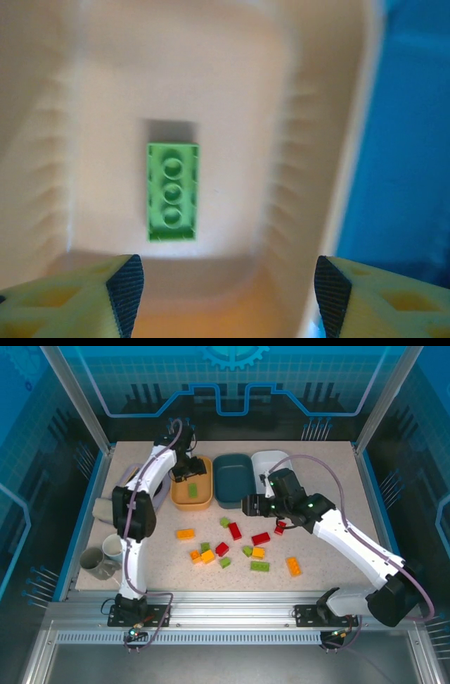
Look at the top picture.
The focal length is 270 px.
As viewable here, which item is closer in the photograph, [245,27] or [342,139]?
[342,139]

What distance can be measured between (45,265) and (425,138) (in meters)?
0.29

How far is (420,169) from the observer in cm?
22.5

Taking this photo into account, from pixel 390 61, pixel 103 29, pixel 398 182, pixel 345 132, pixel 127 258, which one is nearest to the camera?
pixel 127 258

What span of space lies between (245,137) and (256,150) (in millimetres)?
12

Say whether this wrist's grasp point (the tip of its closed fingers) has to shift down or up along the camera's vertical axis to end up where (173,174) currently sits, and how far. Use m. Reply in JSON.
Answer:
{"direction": "up", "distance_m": 0.031}

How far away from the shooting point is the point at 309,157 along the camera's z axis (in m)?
0.15

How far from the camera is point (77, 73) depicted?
15.7 cm

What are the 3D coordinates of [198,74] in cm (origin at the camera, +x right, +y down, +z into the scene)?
(-1.7, -5.9, 17.2)

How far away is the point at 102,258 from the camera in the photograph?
18.4cm

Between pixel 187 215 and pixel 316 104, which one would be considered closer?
pixel 316 104

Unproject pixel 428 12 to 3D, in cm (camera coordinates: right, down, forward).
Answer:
(12.9, -9.9, 17.2)

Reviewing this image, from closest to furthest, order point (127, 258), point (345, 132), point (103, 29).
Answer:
point (127, 258) < point (345, 132) < point (103, 29)

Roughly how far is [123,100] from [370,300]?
0.16 metres

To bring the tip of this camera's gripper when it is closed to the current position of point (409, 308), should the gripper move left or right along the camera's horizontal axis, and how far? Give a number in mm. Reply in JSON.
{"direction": "right", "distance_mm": 42}

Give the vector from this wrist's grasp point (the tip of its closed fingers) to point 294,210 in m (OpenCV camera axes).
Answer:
(0.041, -0.009, 0.073)

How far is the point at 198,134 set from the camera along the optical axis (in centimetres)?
18.0

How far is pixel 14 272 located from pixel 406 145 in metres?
0.28

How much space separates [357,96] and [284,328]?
0.14 meters

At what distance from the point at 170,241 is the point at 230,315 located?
0.07 meters

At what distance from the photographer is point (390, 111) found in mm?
207

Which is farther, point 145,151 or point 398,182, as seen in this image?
point 398,182

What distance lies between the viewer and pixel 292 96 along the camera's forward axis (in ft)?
0.57

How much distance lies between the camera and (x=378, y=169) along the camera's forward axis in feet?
0.71

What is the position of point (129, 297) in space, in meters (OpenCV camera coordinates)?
(-0.030, 0.040, 0.086)

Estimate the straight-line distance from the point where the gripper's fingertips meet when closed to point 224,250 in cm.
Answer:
11.2

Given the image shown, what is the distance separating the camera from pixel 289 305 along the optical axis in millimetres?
162
